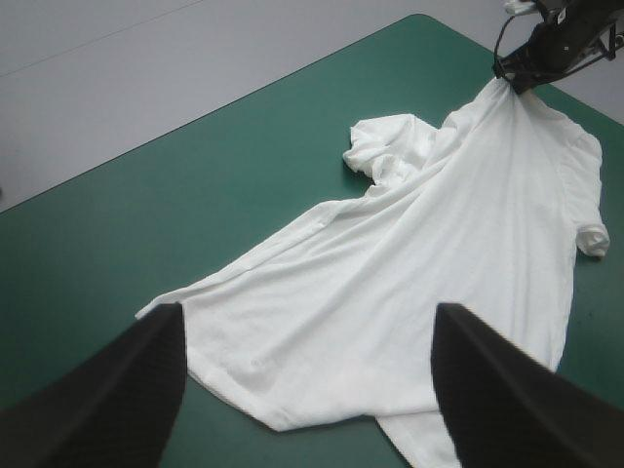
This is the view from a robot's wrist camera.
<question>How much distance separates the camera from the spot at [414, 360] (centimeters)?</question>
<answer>~51.2 centimeters</answer>
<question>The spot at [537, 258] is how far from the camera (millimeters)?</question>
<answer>~590 millimeters</answer>
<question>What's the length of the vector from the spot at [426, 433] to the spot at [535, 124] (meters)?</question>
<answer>~0.490 meters</answer>
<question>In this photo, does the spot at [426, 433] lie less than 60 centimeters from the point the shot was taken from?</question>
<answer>Yes</answer>
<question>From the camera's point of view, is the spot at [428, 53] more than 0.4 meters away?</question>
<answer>Yes</answer>
